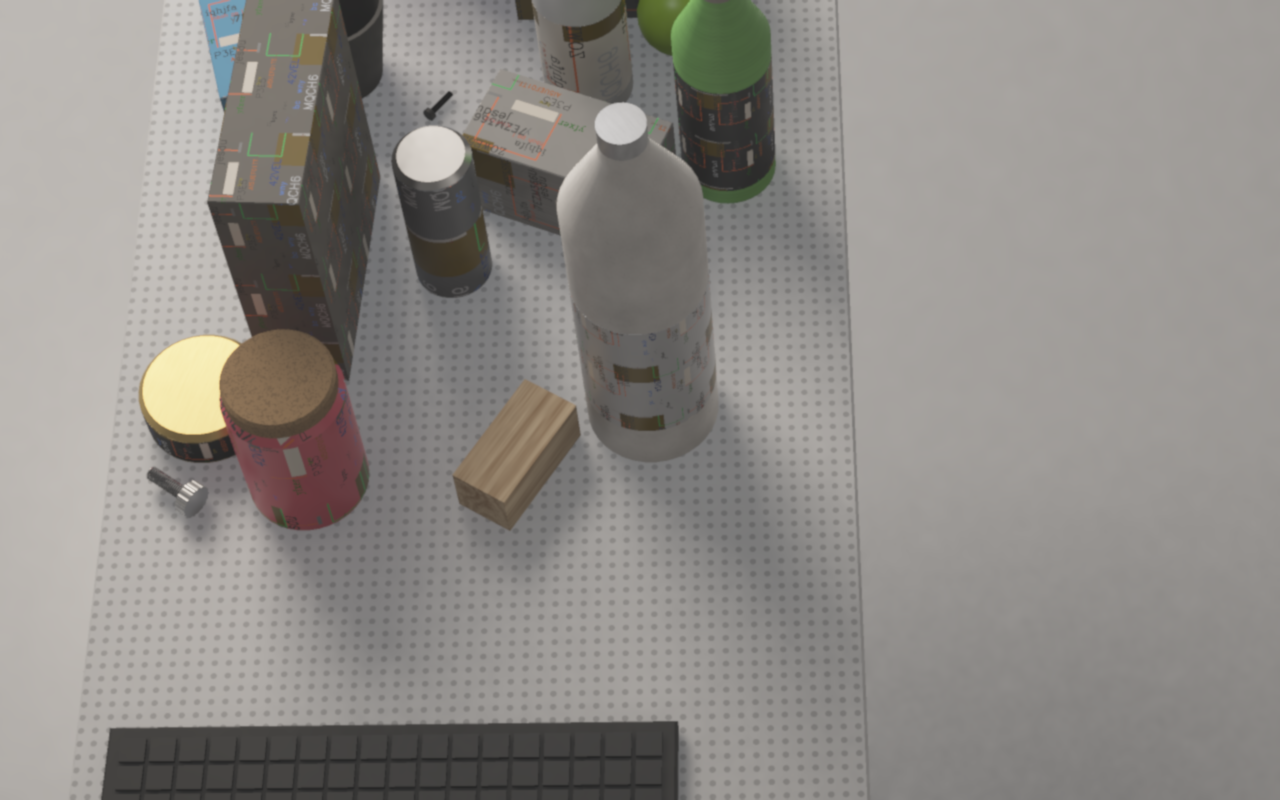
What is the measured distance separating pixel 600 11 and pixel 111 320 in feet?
3.565

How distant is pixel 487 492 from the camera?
1.824 metres

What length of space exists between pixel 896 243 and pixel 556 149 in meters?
0.992

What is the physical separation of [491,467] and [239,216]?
23.1 centimetres

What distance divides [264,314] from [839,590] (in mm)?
416

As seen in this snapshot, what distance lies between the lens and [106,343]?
2858 mm

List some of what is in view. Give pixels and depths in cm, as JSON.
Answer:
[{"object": "can", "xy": [442, 210], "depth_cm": 185.9}]

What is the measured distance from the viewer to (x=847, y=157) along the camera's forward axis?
9.582 ft

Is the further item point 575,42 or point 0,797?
point 0,797

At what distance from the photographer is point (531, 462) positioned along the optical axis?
183.4cm

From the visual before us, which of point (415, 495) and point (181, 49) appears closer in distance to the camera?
point (415, 495)

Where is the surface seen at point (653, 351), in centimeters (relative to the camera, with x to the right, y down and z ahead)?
(0.8, -3.0, 175.8)

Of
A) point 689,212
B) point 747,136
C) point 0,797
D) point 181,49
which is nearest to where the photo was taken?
point 689,212

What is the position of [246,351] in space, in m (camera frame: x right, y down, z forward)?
(-0.247, -0.031, 1.781)

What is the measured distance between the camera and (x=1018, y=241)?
2.852 metres

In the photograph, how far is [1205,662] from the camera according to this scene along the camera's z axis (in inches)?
102.16

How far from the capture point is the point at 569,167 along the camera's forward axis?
1.911m

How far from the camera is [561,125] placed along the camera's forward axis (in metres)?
1.930
